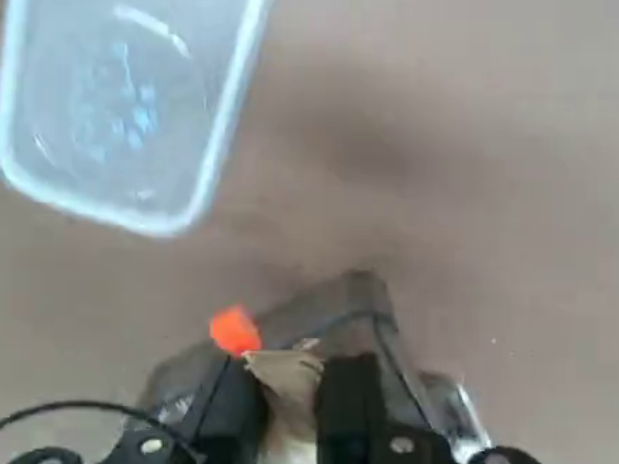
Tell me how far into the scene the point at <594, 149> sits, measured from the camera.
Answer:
0.277 metres
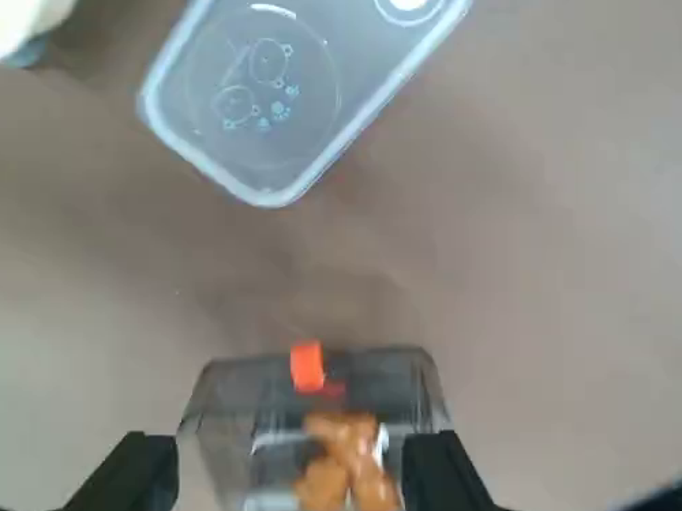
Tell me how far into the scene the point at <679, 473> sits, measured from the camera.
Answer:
0.473 metres
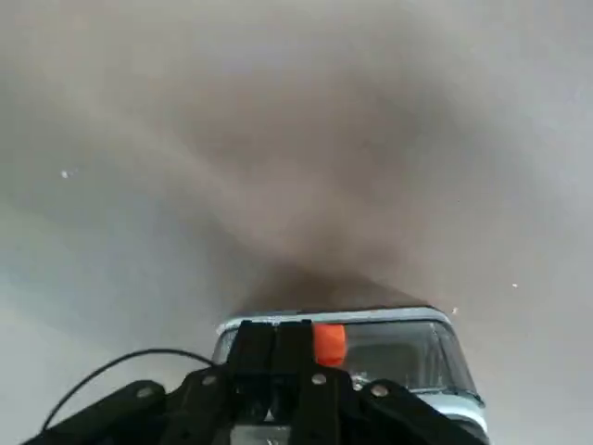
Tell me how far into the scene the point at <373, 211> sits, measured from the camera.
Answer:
0.159 metres
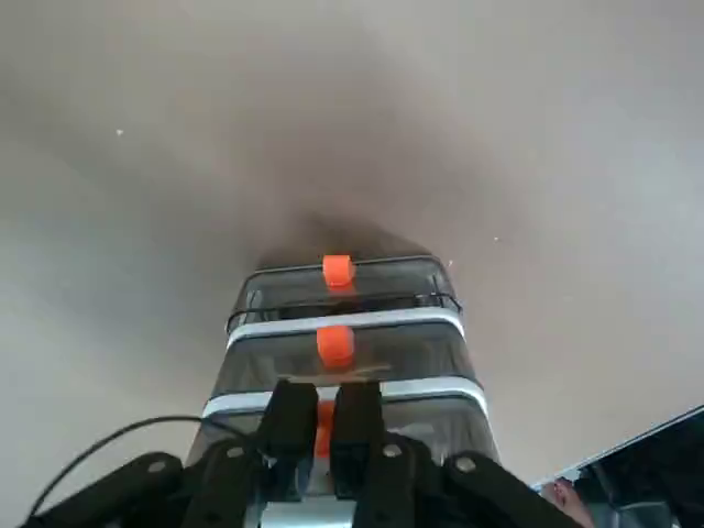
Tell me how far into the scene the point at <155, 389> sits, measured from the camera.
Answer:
0.335 metres
